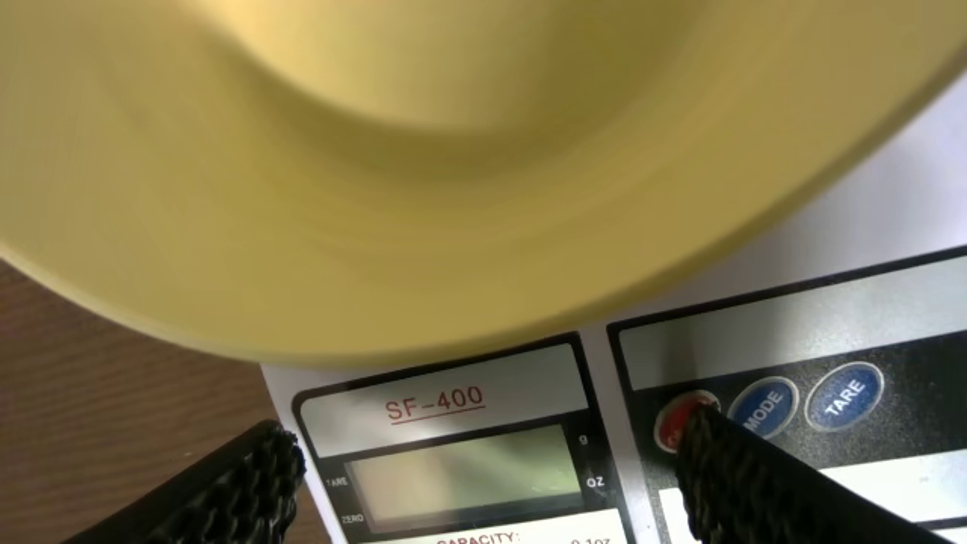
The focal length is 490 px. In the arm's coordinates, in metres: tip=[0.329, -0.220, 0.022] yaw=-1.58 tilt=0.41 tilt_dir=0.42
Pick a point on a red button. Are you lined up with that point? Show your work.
Red button: at (677, 422)
Going straight down, the gripper lands at: (492, 424)
Offset right in the image ≈ 0.038 m
Offset up in the image ≈ 0.003 m
Image right, in the arm's axes = (cos(yaw), sin(yaw)) = (cos(-1.58), sin(-1.58)) = (-0.009, -1.000)
Image up, in the arm's axes = (-sin(yaw), cos(yaw)) = (1.000, -0.009)
Move = offset right × image right + offset up × image up = 0.038 × (-0.009, -1.000) + 0.003 × (1.000, -0.009) = (0.003, -0.038) m
Target = tip + move = (0.329, -0.220) + (0.003, -0.038) = (0.332, -0.258) m
Length of the move = √(0.003² + (-0.038)²) = 0.038 m
Lined up (within 0.02 m)? 0.038 ≥ 0.02, so no
